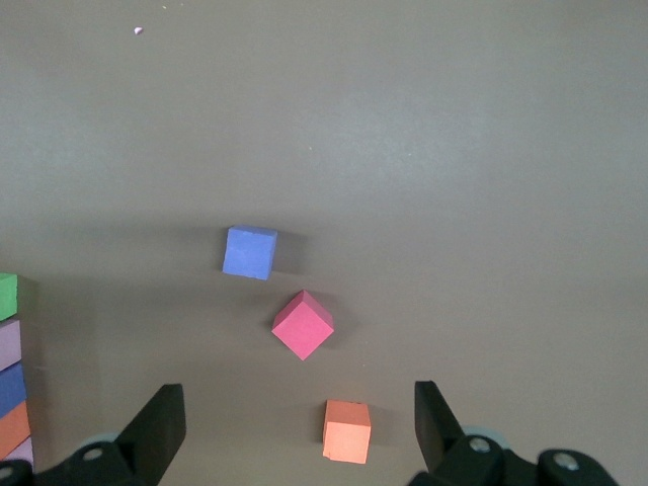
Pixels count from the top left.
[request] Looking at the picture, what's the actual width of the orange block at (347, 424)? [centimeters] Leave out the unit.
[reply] 6.4
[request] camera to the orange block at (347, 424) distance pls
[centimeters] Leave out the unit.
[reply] 54.5
